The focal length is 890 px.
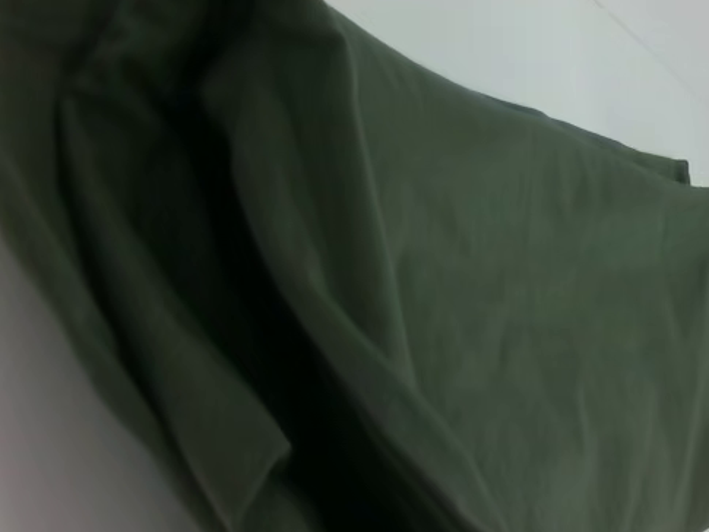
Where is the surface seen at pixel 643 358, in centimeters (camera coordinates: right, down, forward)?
(14.2, 4.6, 43.9)

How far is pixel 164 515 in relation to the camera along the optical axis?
0.23 meters

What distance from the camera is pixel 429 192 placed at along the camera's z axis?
0.34 metres

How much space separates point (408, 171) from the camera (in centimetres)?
32.8

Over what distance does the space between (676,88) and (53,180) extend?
526 mm

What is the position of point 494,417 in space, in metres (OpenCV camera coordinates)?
(0.053, 0.057, 0.336)

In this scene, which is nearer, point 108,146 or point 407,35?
point 108,146

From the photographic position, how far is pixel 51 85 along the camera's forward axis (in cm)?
22.8

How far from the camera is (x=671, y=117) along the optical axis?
24.37 inches

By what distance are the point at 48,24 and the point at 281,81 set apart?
60 millimetres

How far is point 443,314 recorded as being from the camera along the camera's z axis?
0.33 m

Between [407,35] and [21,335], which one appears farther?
[407,35]

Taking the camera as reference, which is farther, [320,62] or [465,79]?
[465,79]

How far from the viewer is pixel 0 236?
0.697ft

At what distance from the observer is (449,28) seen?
39.7 centimetres

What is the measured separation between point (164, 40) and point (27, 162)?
0.05 meters

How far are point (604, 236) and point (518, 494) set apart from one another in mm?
156
